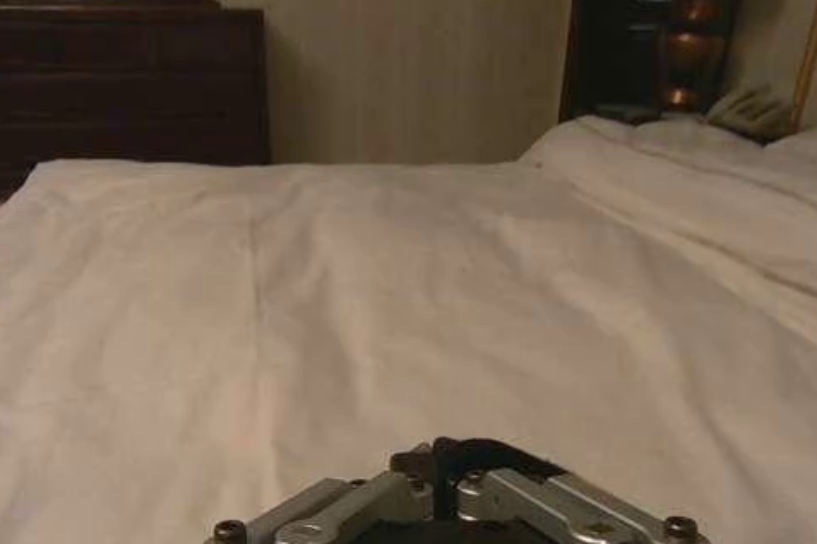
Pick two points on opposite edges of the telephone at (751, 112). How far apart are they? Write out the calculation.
True size ≈ 22.8 cm
Edge pixels: (709, 112), (790, 112)
Apparent size = 790 - 709 = 81 px
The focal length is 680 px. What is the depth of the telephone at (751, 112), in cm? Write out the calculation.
Depth = focal length * true size / apparent size = 680 * 22.8 / 81 = 191.4 cm
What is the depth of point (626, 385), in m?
0.622
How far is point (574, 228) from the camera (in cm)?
100.4
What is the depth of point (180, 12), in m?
2.432
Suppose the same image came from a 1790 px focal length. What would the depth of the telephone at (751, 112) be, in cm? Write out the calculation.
Depth = focal length * true size / apparent size = 1790 * 22.8 / 81 = 503.9 cm
